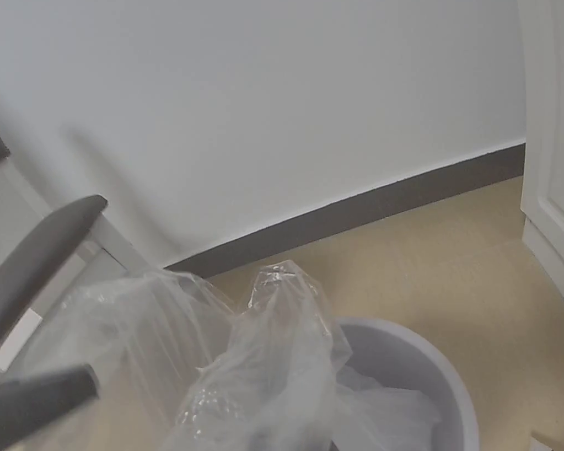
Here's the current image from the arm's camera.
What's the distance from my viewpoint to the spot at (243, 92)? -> About 21.7 inches from the camera.
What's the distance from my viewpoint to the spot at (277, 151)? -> About 24.6 inches from the camera.
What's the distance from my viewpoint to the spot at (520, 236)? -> About 19.2 inches from the camera.
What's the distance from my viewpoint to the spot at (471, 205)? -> About 24.1 inches from the camera.
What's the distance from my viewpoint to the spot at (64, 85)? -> About 20.4 inches from the camera.
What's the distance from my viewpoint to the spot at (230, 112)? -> About 22.7 inches from the camera.
